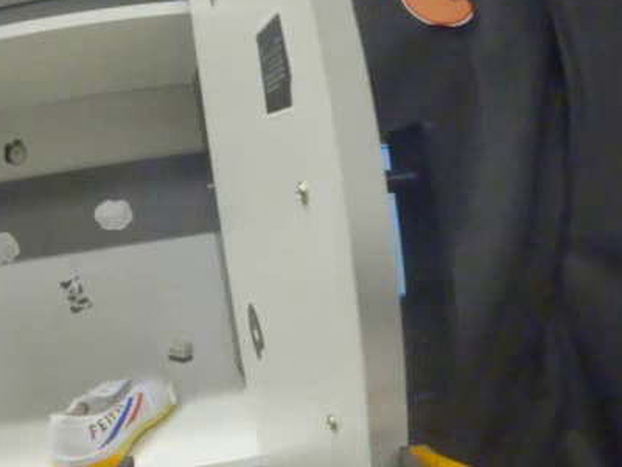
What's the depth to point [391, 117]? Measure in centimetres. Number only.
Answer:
84.9
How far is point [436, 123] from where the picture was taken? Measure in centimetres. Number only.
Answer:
86.1
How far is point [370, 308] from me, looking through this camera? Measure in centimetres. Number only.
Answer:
14.6
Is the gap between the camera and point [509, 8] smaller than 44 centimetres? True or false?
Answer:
false
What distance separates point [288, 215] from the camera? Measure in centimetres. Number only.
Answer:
19.9
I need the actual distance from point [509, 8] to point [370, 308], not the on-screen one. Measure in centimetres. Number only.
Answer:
98.7
